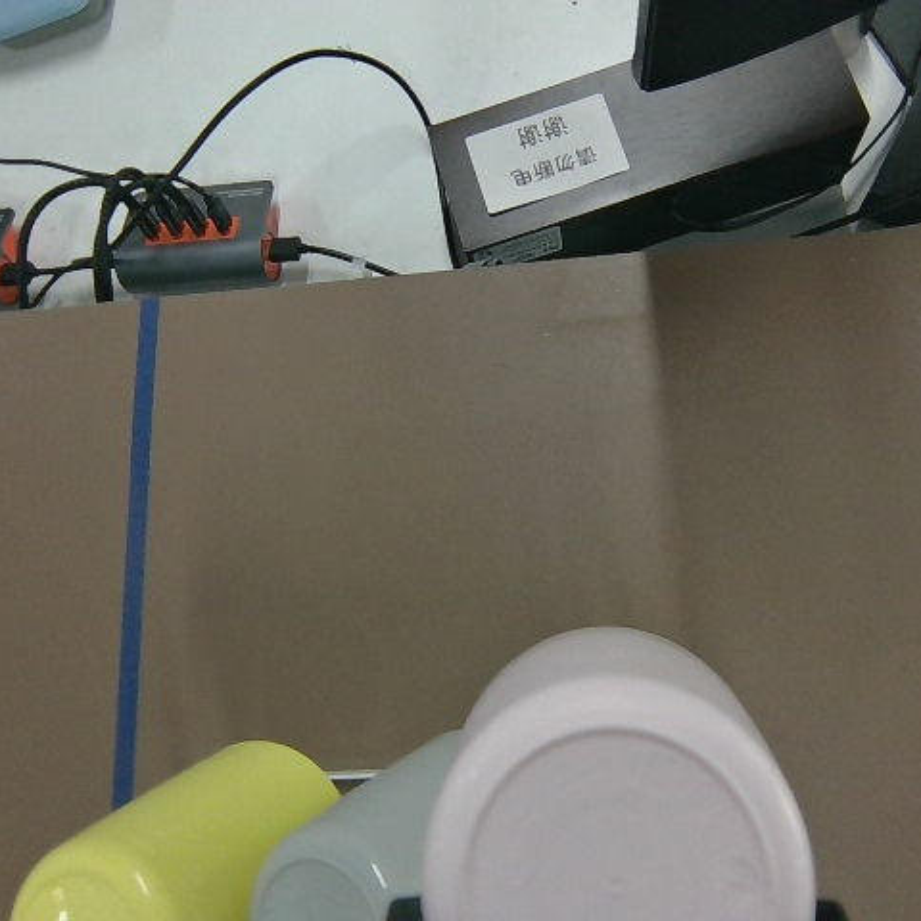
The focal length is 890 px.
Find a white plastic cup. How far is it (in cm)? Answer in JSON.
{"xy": [614, 791], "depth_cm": 13.8}
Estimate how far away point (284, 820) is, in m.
0.28
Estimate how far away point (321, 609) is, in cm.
41.0
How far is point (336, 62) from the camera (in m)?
0.59
